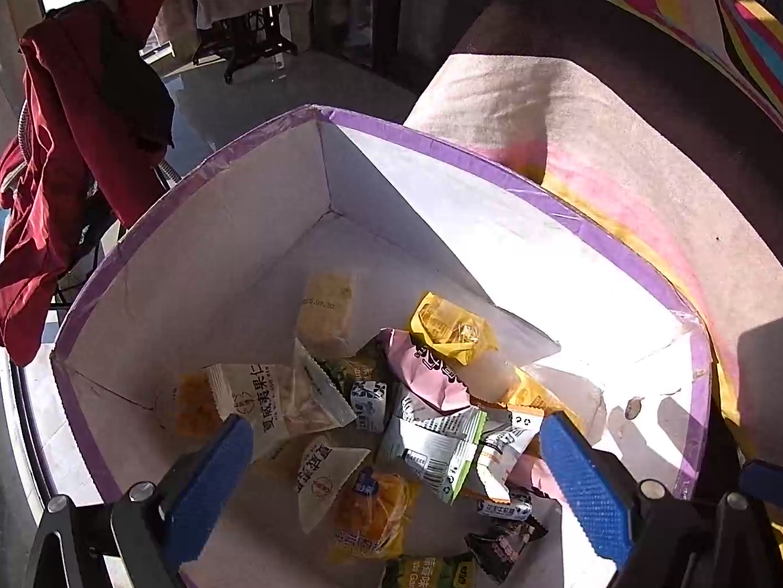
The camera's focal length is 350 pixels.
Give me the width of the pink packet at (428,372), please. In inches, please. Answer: 1.1 in.
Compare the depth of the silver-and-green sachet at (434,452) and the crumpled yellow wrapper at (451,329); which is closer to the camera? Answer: The silver-and-green sachet.
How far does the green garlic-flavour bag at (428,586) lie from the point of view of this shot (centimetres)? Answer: 17.3 cm.
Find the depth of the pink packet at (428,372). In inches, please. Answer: 8.9 in.
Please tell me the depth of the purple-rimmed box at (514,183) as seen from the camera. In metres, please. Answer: 0.191 m.
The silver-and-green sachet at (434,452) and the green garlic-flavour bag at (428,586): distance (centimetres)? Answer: 9.2 cm.
